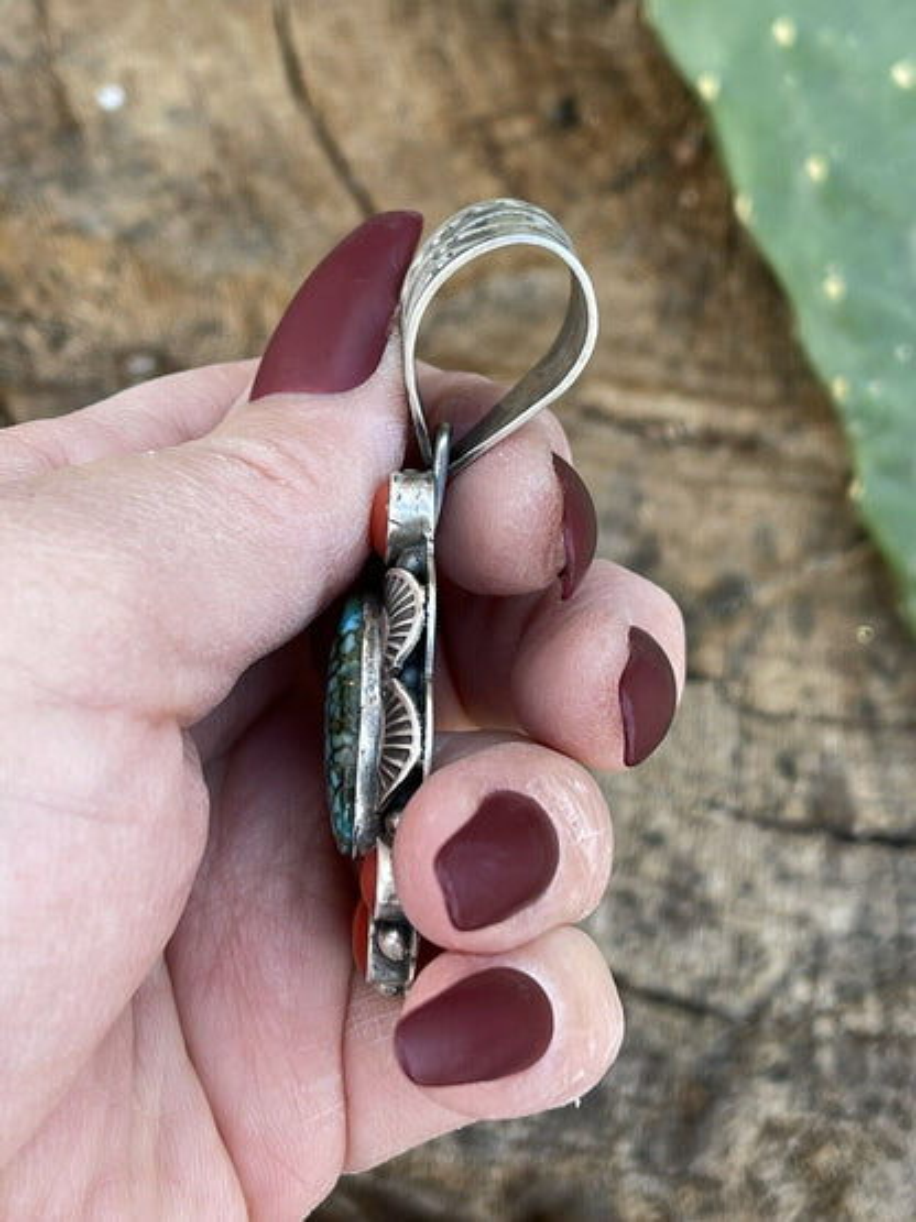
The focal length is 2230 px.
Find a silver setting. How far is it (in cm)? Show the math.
Position in the image: (415, 551)
Opposite edges: (368, 974), (514, 201)
Size in the image = √((514 - 368)² + (974 - 201)²) = 787 px
Physical size ≈ 5.5 cm
Depth = focal length × physical size / size in the image = 2230 × 5.5 / 787 = 15.6 cm
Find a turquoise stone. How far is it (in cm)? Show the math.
Position in the image: (344, 721)
Opposite edges: (340, 848), (351, 595)
Size in the image = √((351 - 340)² + (848 - 595)²) = 253 px
Physical size ≈ 1.8 cm
Depth = focal length × physical size / size in the image = 2230 × 1.8 / 253 = 15.9 cm
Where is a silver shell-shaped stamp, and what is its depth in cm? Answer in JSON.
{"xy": [397, 740], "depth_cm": 15.3}
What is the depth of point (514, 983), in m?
0.15
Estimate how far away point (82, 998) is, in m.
0.15
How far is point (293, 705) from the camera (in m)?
0.18
